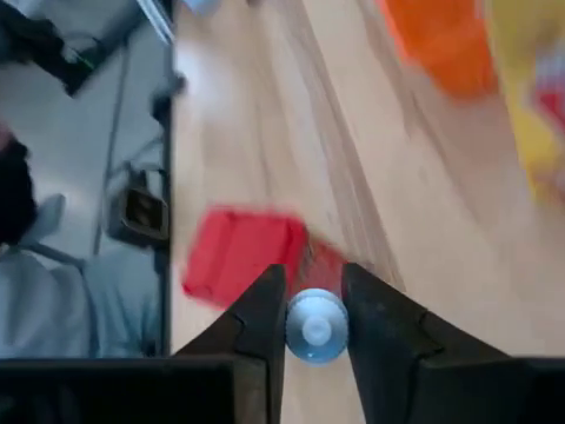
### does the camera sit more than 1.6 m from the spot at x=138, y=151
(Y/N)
Y

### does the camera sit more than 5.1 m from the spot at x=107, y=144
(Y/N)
N

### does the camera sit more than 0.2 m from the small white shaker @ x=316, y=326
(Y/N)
N

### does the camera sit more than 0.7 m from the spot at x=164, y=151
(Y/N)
N

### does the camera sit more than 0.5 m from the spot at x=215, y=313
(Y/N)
N

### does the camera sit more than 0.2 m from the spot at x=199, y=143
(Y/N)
Y

